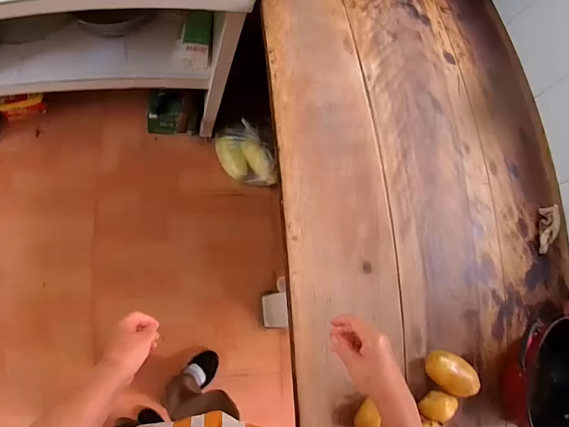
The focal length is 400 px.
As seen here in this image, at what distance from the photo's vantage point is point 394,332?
0.62m

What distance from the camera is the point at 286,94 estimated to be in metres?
0.68

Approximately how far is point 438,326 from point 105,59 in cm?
107.2

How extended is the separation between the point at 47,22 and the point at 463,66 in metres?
1.14

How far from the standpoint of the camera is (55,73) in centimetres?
98.4

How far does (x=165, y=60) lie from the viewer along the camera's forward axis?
1.05 m

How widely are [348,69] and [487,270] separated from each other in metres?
0.47

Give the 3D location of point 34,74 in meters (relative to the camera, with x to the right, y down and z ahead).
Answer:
(-0.727, -0.428, 0.966)

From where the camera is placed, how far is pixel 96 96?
126.8 cm

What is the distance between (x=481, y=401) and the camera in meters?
0.64

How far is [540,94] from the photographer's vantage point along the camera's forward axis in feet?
2.93

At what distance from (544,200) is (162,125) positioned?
3.775 feet

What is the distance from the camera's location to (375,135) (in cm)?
70.7

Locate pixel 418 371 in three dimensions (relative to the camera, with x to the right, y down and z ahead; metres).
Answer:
(0.227, 0.257, 0.602)

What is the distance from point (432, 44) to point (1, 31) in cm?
118.2

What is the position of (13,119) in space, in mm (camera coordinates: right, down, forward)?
(-979, -362, 1188)

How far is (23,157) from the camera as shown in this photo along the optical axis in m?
1.20
